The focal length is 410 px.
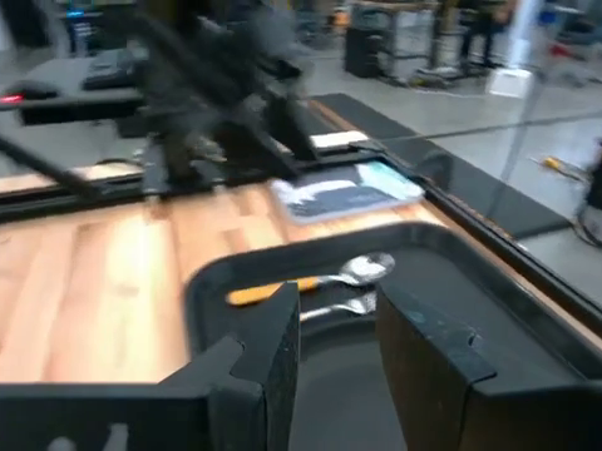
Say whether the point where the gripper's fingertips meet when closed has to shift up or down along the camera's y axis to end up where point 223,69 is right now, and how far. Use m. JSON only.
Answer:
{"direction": "up", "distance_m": 0.149}

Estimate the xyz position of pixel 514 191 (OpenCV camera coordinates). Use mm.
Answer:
(1392, -225, 2612)

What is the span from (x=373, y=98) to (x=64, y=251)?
14.056 ft

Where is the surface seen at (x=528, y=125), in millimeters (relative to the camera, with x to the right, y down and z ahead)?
(2125, -931, 3740)

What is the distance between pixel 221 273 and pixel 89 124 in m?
0.754

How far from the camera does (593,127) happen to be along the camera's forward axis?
3.678 meters

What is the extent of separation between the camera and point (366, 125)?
12.040 feet

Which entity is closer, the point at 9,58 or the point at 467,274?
the point at 467,274

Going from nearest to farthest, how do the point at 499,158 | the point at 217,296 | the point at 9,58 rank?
the point at 217,296, the point at 499,158, the point at 9,58

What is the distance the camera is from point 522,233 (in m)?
2.176

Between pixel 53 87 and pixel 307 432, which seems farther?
pixel 53 87

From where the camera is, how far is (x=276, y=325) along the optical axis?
3.09 inches

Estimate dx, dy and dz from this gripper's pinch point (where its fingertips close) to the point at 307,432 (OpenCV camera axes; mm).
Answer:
(-5, 151, 220)

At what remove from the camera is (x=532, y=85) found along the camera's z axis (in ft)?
15.945

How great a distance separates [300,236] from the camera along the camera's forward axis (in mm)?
571

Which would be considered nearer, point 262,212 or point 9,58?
point 262,212

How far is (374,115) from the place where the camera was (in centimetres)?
391.8

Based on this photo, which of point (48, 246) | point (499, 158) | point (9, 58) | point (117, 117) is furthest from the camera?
point (9, 58)

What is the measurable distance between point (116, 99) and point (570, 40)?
5888 mm

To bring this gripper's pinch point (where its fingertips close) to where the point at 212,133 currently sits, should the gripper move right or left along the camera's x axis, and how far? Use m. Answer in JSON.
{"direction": "left", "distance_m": 0.086}

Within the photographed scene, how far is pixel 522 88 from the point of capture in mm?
4546

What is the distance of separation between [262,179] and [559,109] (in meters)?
4.520

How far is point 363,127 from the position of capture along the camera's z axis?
3636 millimetres

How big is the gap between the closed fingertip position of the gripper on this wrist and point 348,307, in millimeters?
350

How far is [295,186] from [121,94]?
0.586 metres

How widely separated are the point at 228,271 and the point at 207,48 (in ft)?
0.842

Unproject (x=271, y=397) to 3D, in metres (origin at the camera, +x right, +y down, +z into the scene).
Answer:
(-0.005, 0.029, 0.067)
